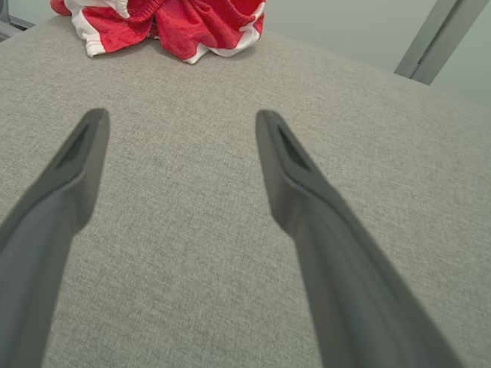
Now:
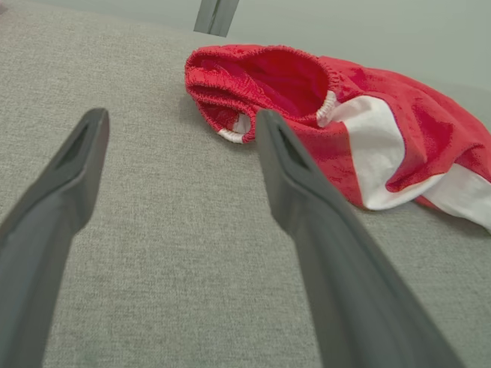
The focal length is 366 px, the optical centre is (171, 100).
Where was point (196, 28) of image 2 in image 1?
[397, 71]
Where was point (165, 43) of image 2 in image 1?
[394, 85]
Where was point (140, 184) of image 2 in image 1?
[399, 197]
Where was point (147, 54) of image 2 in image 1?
[382, 91]
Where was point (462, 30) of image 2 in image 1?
out of view
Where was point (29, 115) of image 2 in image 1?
[301, 121]
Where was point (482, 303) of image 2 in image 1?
out of view
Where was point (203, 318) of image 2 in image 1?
[465, 315]
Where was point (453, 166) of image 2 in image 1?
out of view
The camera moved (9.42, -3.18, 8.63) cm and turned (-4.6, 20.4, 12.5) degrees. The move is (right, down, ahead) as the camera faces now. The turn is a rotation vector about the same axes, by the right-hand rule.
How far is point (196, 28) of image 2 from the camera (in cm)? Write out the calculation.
Match in image 1: (397, 71)
Lens distortion: small
Without the rotation = (397, 71) rotated by (4.6, -20.4, -12.5) degrees = (234, 17)
Disparity in x = 234 - 196 = 38 px
Pixels from centre = 234 - 171 = 63 px
Depth = (focal length * move right - pixels from centre * move ahead) / disparity = (366 * 9.42 - 63 * 8.63) / 38 = (3447.72 - 543.69) / 38 = 2904.03 / 38 = 76.4 cm
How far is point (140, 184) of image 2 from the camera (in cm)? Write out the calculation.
Match in image 1: (399, 197)
Lens distortion: small
Without the rotation = (399, 197) rotated by (4.6, -20.4, -12.5) degrees = (254, 124)
Disparity in x = 254 - 140 = 114 px
Pixels from centre = 254 - 171 = 83 px
Depth = (focal length * move right - pixels from centre * move ahead) / disparity = (366 * 9.42 - 83 * 8.63) / 114 = (3447.72 - 716.29) / 114 = 2731.43 / 114 = 24.0 cm
